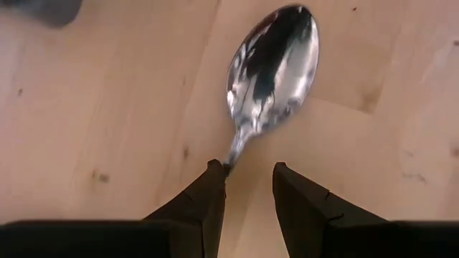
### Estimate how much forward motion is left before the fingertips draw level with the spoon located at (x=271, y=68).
0.009 meters.

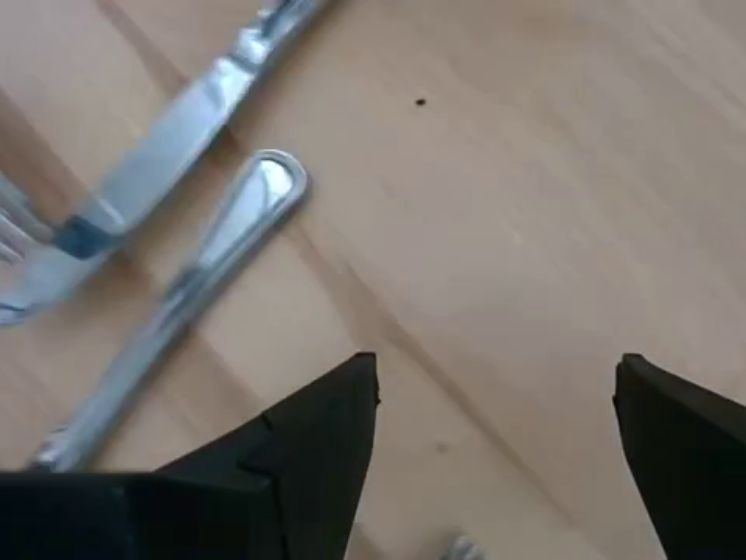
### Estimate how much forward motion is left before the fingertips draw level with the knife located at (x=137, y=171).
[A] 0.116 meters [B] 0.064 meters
[B]

